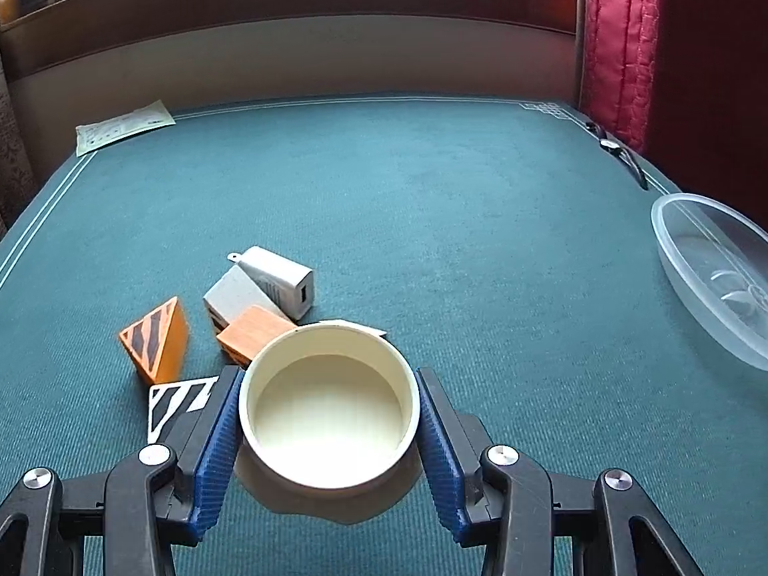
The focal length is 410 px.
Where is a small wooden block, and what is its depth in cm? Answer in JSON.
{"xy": [256, 327], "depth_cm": 20.2}
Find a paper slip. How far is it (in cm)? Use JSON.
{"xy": [152, 116], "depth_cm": 53.1}
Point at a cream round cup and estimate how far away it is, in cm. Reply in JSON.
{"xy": [330, 401], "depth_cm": 11.3}
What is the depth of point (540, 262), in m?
0.28
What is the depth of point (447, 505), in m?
0.07
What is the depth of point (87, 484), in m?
0.07
